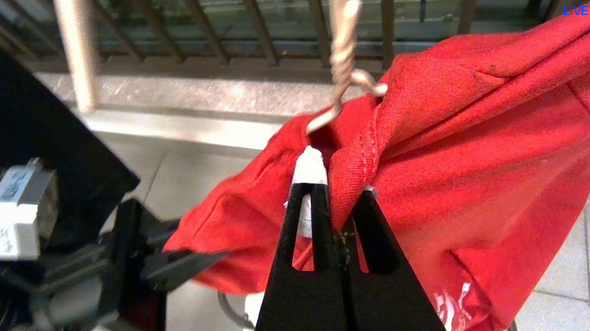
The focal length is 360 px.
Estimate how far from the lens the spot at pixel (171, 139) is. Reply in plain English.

Approximately 116.8 cm.

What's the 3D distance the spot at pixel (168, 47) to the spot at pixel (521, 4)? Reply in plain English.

About 73.1 cm apart.

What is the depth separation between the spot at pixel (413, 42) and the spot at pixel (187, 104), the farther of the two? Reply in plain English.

It's 20.9 cm farther away.

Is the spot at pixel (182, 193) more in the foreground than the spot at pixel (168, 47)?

No

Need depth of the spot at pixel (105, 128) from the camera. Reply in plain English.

Roughly 123.1 cm from the viewpoint.

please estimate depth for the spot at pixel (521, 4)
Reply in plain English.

58.8 cm from the camera.

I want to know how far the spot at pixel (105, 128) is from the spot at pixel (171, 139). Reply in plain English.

~26.2 cm

